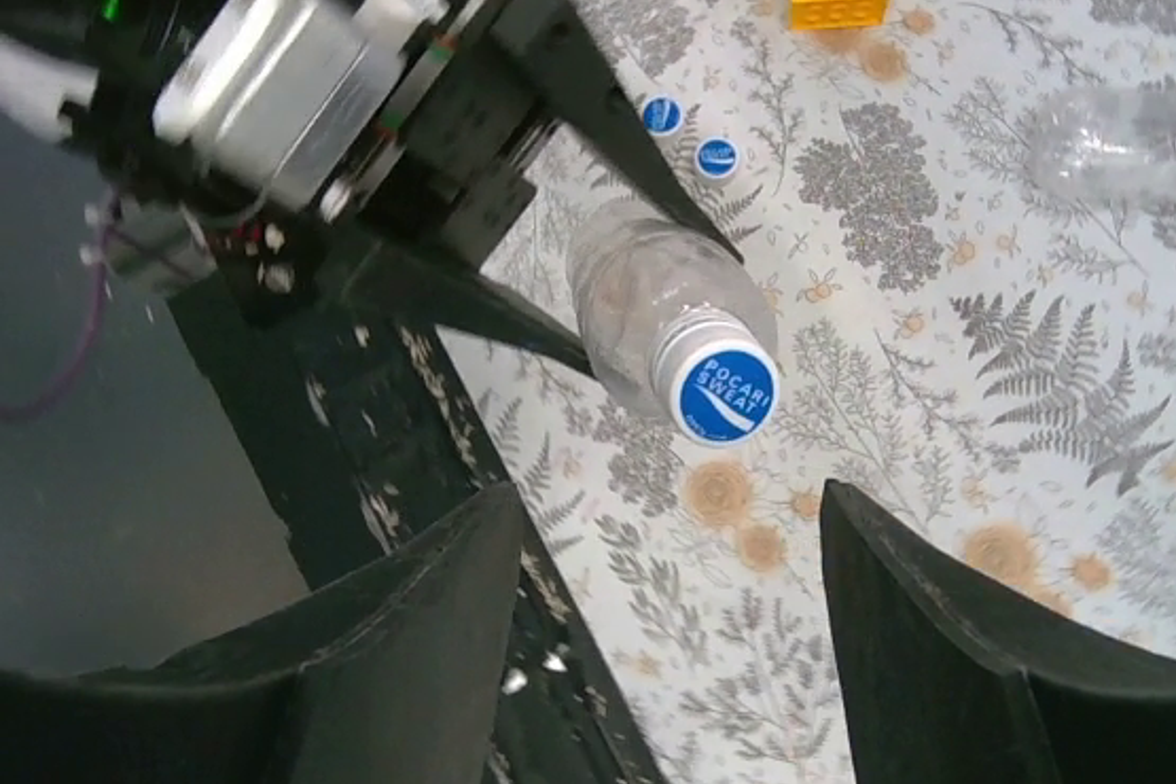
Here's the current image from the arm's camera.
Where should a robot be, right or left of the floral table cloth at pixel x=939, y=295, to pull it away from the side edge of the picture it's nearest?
Left.
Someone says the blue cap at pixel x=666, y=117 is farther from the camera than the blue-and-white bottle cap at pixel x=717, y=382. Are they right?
Yes.
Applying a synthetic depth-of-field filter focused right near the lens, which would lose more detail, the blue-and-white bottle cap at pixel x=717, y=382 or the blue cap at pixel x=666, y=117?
The blue cap.
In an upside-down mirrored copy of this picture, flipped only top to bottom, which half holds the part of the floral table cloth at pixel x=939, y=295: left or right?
Right.
